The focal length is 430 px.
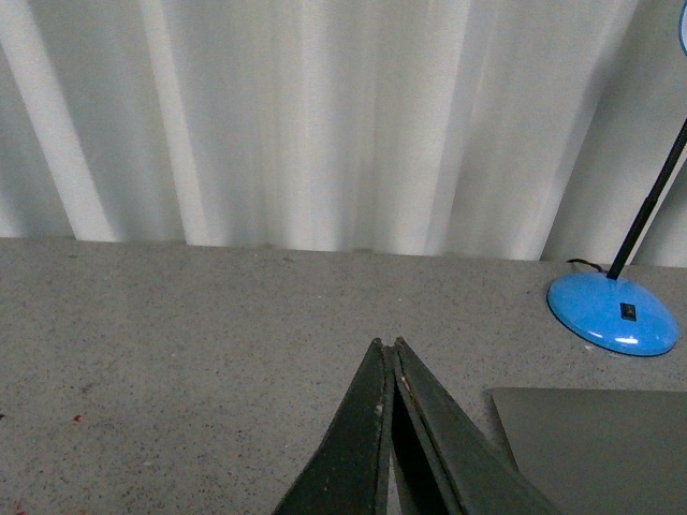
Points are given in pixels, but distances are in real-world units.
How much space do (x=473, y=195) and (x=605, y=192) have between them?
17.5 centimetres

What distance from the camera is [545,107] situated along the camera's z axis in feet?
1.618

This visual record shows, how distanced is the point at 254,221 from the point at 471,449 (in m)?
0.558

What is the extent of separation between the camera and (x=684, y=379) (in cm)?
43.7

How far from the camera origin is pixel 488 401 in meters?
0.396

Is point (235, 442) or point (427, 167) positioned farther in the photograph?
point (427, 167)

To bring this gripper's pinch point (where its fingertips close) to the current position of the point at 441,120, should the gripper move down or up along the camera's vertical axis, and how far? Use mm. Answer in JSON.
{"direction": "up", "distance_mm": 184}

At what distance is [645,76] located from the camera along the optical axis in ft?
1.579

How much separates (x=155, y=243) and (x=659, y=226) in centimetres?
70.8

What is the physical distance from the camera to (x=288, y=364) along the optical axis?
0.418m

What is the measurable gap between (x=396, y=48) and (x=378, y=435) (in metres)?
0.473

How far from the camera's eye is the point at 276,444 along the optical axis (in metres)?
0.344

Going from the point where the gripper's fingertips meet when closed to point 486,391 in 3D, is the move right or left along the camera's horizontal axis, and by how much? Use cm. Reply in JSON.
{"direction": "right", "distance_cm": 12.8}

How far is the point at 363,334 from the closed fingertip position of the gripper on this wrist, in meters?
0.365

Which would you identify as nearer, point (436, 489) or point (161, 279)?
point (436, 489)

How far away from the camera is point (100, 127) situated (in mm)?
512

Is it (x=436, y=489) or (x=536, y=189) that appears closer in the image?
(x=436, y=489)

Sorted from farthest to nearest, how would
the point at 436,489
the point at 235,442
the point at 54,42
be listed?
the point at 54,42
the point at 235,442
the point at 436,489

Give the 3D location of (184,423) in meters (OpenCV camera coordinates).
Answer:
(-0.132, 0.133, 0.355)

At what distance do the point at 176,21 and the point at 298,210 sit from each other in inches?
9.70

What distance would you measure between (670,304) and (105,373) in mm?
661

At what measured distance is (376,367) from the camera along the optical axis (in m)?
0.086

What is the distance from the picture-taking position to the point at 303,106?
48.2cm

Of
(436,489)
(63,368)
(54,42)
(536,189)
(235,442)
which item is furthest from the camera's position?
(536,189)

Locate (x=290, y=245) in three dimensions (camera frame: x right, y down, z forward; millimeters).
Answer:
(-73, -26, 598)

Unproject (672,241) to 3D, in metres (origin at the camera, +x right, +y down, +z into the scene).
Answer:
(0.469, -0.031, 0.604)

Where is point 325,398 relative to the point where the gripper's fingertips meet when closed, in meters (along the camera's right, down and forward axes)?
(-0.024, 0.100, 0.285)
